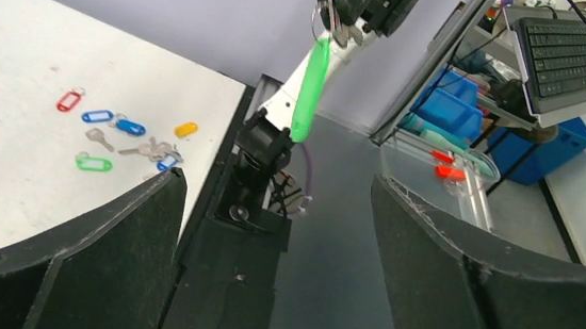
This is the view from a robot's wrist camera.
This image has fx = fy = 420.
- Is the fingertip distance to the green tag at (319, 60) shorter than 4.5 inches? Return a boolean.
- true
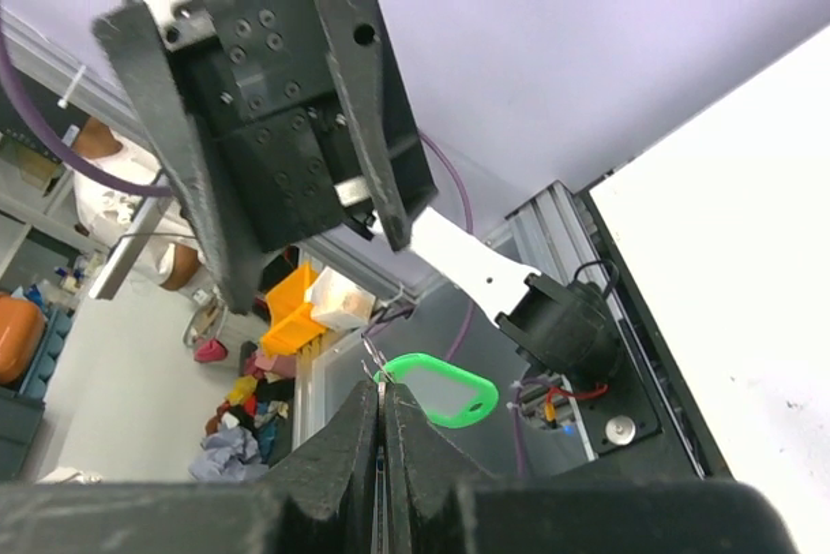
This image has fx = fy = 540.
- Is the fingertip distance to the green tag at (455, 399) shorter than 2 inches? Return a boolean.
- true
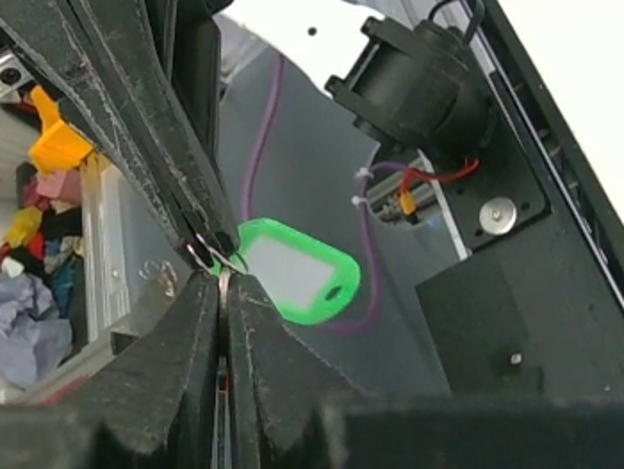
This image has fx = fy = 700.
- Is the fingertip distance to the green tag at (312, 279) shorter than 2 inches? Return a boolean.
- true
